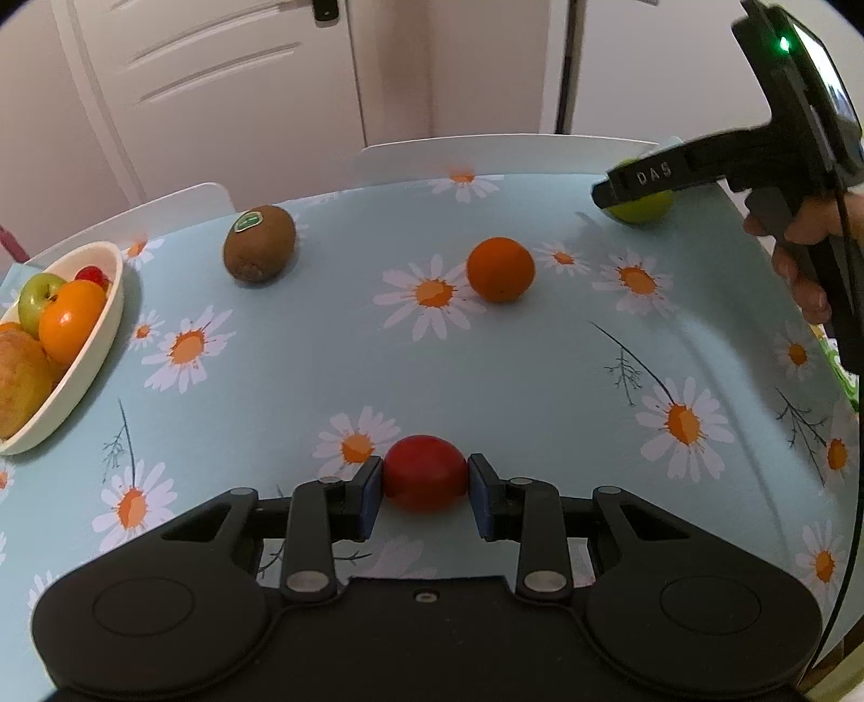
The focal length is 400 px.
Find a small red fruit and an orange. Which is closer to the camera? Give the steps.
Small red fruit: pixel (425, 469), depth ≈ 13.7 cm
Orange: pixel (499, 267), depth ≈ 20.4 cm
Comparison: 13.7 < 20.4
Closer: small red fruit
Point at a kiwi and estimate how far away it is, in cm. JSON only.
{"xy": [259, 242], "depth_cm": 22.0}
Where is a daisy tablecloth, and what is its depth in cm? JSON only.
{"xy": [540, 378], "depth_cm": 19.7}
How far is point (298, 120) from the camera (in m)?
0.95
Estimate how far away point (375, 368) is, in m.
0.20
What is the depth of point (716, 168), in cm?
13.0
